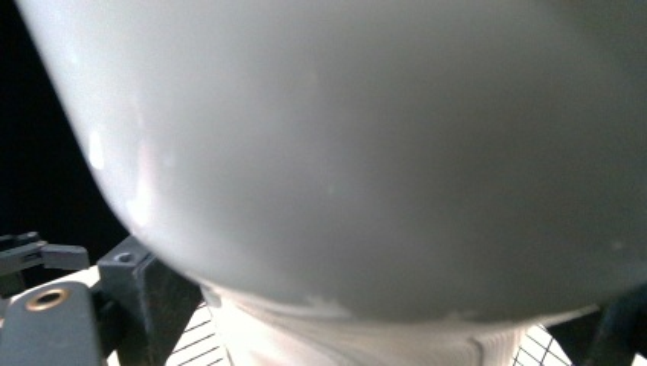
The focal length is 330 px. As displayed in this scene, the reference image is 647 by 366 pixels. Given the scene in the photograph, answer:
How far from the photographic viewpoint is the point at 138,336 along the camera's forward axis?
0.211 ft
